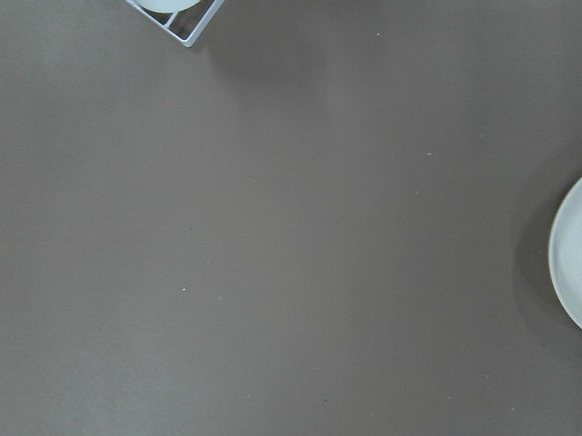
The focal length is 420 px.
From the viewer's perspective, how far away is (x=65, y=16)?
42.3cm

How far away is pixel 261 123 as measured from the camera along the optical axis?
1.387 ft

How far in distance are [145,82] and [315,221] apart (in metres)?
0.220

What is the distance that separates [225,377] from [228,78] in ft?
0.995

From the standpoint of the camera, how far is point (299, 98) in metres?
0.421

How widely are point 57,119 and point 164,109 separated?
10.9 cm

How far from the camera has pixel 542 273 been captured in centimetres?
42.3

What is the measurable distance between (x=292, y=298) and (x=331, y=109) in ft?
0.636

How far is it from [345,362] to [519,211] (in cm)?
23.2

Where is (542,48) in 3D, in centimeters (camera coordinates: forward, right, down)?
(41.4, 24.7, -16.9)

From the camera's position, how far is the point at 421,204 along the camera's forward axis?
1.386 ft

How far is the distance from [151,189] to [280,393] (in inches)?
9.71

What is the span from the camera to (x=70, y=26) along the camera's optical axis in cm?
42.4

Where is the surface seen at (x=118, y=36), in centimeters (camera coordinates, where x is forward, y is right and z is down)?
(42.3, -17.3, -18.4)

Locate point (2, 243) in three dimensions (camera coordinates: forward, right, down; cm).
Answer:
(43.4, -29.8, 2.4)

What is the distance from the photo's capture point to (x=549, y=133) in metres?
0.417

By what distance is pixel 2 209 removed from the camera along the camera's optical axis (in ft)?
1.419

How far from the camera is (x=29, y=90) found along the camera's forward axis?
0.427 m
